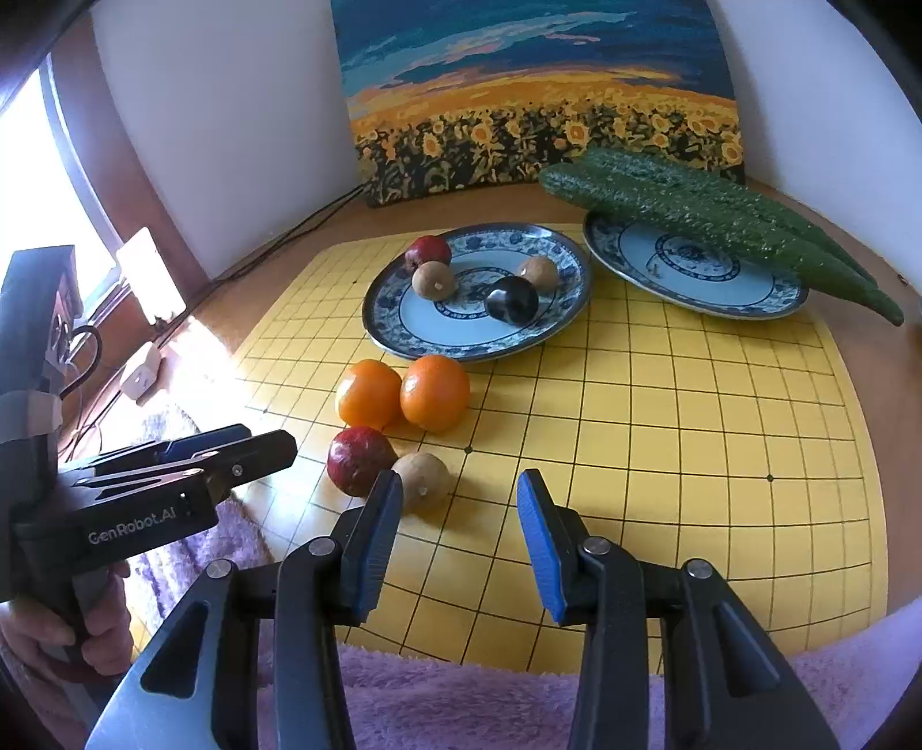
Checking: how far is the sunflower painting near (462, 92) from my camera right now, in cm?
It's about 31.0 cm away.
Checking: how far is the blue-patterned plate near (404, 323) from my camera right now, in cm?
It's about 21.9 cm away.
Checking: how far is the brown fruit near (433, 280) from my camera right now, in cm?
It's about 21.1 cm away.
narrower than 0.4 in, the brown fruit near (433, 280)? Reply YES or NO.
NO
